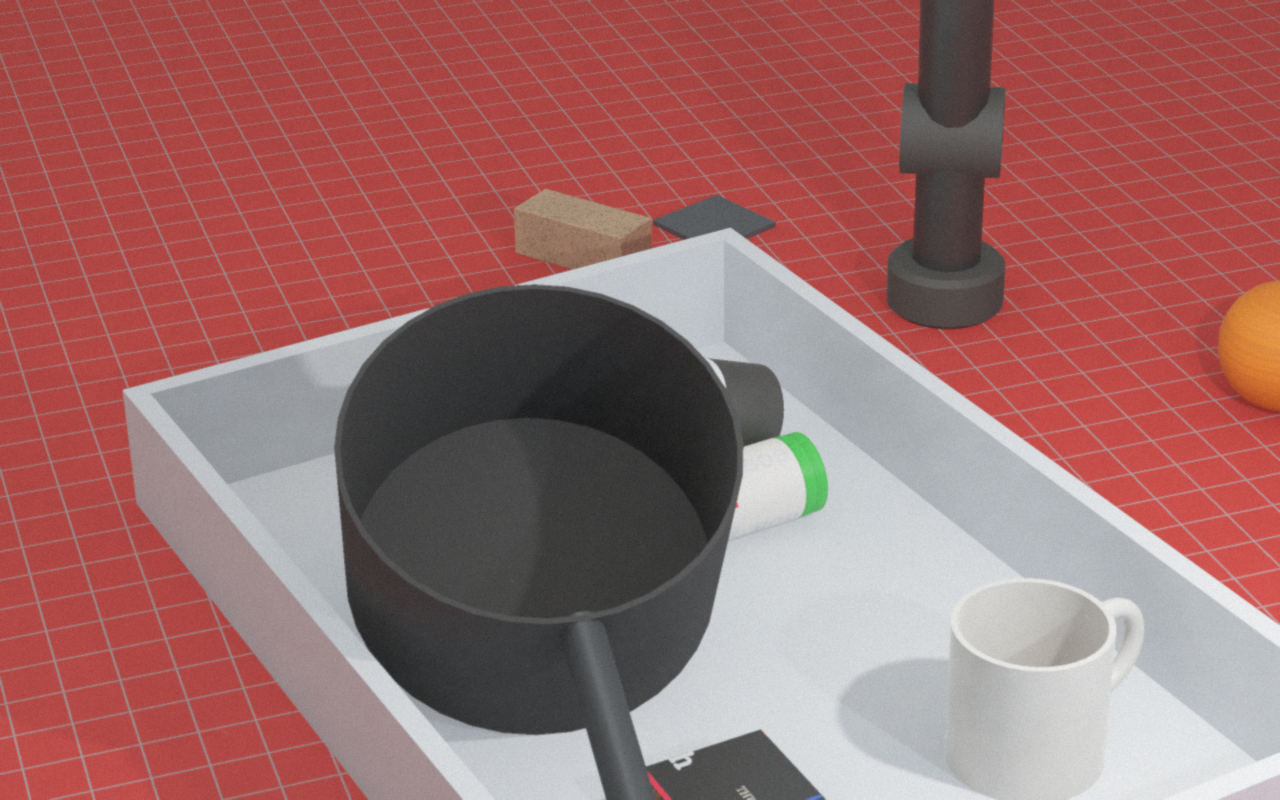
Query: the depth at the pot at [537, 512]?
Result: about 144 centimetres
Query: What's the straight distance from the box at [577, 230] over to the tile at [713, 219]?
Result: about 12 centimetres
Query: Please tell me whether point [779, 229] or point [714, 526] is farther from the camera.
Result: point [779, 229]
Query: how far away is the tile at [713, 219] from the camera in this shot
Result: about 188 centimetres
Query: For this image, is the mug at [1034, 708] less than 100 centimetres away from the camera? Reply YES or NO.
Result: NO
